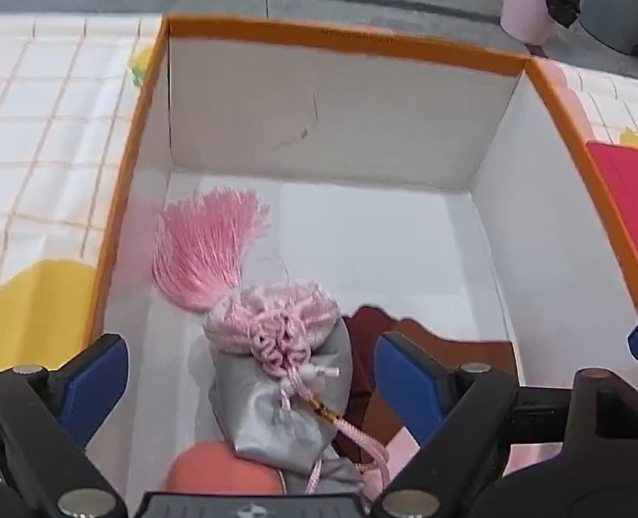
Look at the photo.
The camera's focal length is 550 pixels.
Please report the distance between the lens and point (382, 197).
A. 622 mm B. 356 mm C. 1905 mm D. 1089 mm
B
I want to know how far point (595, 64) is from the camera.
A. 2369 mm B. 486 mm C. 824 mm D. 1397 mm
D
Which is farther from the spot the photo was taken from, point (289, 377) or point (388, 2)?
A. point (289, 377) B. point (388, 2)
B
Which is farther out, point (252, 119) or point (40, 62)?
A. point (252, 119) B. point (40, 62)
B
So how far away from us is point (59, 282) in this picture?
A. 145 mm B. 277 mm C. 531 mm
B
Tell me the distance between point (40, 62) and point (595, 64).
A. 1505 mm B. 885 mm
A
